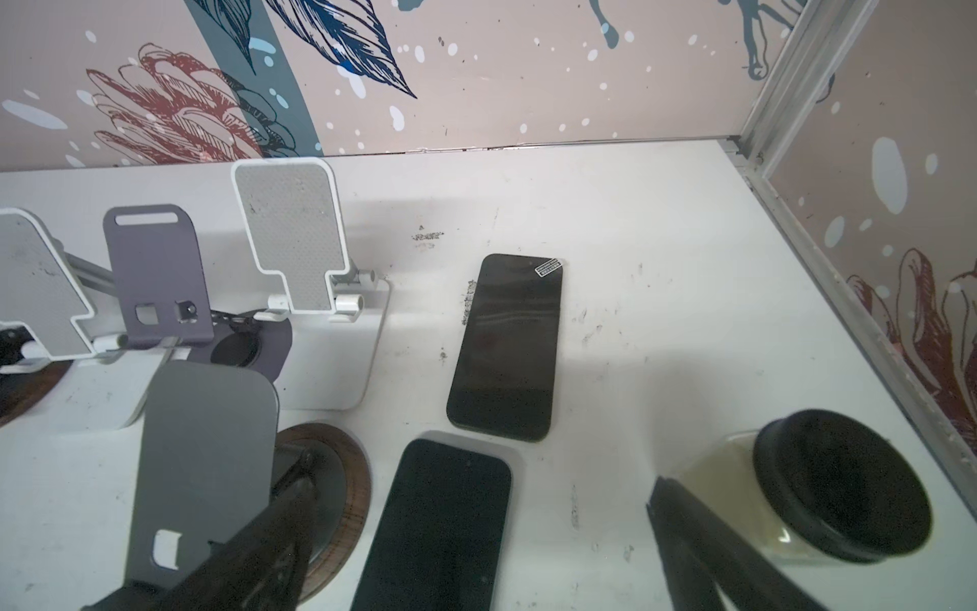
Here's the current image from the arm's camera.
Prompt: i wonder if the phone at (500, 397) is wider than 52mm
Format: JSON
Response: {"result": true}

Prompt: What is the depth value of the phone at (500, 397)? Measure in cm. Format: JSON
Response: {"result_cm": 23.8}

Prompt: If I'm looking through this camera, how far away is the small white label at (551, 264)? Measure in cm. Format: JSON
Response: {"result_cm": 30.0}

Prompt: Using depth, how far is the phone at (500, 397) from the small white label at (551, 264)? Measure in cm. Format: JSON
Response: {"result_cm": 12.1}

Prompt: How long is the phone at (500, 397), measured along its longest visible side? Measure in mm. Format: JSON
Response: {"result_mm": 145}

